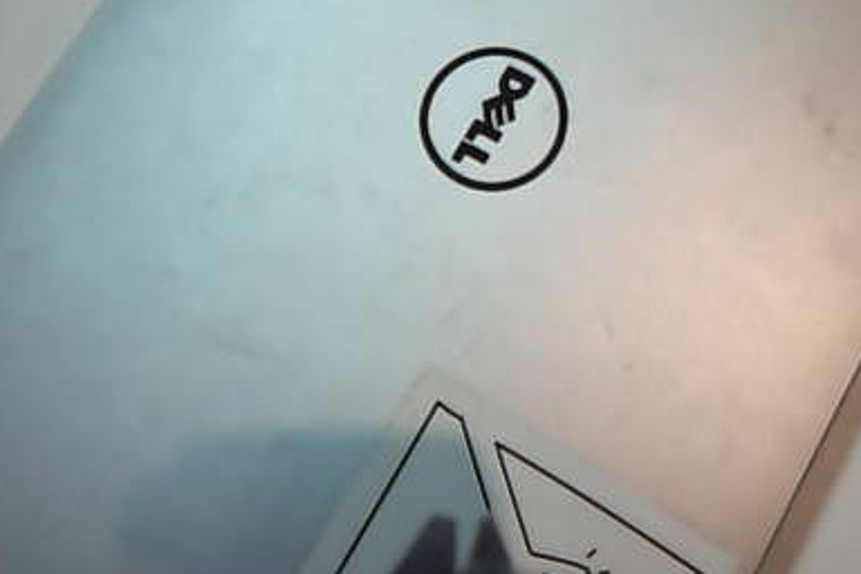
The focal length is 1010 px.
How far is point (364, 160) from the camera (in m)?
0.27
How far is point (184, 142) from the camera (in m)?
0.28
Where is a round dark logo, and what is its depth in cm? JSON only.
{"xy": [494, 106], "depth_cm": 27.4}
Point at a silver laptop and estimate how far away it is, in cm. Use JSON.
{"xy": [550, 66], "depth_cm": 27.6}
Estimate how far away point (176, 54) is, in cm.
28.2
